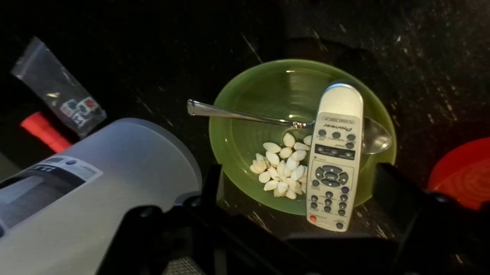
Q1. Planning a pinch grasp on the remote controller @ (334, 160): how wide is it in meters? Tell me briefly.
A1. Width-wise, the remote controller @ (334, 160) comes in at 0.039 m.

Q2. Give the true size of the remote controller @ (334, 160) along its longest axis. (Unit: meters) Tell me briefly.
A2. The length of the remote controller @ (334, 160) is about 0.129 m.

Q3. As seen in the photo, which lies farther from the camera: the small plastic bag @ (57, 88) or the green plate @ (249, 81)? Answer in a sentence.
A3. Of the small plastic bag @ (57, 88) and the green plate @ (249, 81), the one sitting further away is the small plastic bag.

